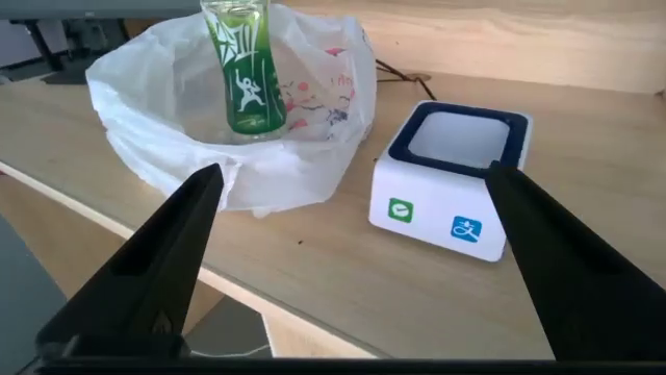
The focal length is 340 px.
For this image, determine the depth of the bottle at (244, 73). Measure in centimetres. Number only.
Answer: 37.8
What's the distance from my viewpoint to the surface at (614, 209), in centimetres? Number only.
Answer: 29.3
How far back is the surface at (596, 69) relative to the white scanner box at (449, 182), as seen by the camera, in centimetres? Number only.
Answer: 26.2
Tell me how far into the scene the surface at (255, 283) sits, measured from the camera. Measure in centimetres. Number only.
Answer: 25.6
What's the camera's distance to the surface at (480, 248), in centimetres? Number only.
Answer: 24.3
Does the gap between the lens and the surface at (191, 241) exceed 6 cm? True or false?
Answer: true
